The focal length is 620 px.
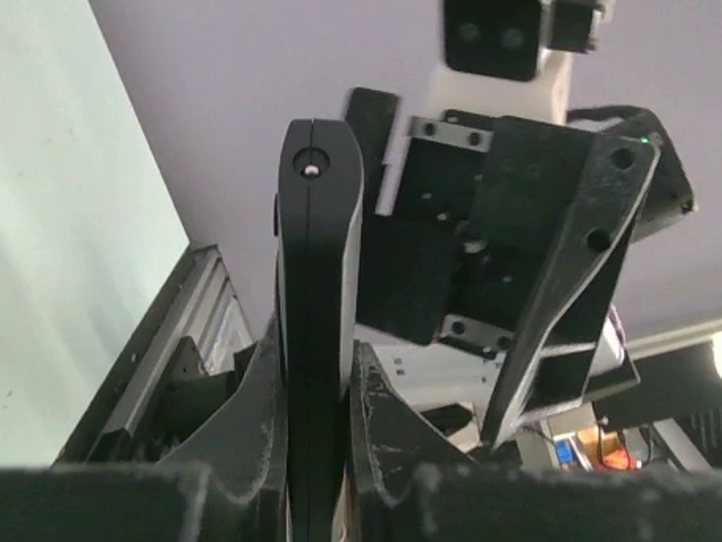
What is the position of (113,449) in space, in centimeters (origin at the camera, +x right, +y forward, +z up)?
(-18.7, 45.8, -13.4)

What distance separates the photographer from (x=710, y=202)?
31.29 inches

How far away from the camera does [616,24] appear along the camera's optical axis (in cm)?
69.9

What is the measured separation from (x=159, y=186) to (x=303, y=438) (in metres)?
0.634

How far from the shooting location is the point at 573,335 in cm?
23.4

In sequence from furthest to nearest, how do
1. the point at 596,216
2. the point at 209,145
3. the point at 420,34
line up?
the point at 209,145, the point at 420,34, the point at 596,216

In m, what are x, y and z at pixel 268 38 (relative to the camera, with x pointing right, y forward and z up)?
(-0.108, 0.707, 0.270)

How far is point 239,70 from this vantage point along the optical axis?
72.1 centimetres

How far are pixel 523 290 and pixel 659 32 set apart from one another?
1.918ft

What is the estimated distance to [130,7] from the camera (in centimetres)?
68.5

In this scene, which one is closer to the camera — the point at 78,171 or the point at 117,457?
the point at 117,457

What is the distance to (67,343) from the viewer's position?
436mm

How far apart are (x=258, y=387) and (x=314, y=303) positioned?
2.4 centimetres

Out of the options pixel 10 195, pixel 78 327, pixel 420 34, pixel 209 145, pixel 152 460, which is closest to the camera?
pixel 10 195

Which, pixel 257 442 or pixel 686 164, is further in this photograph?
pixel 686 164

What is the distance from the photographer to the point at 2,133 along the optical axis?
16.46 inches

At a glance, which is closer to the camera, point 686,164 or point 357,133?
point 357,133

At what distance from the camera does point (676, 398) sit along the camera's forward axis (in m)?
1.033

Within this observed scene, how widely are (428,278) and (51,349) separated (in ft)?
0.952

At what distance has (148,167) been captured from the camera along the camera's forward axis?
2.200ft

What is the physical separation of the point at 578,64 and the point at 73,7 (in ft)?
1.810

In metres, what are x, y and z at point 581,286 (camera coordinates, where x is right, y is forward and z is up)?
(0.073, 0.209, -0.005)

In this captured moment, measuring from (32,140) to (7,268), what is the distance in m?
0.120
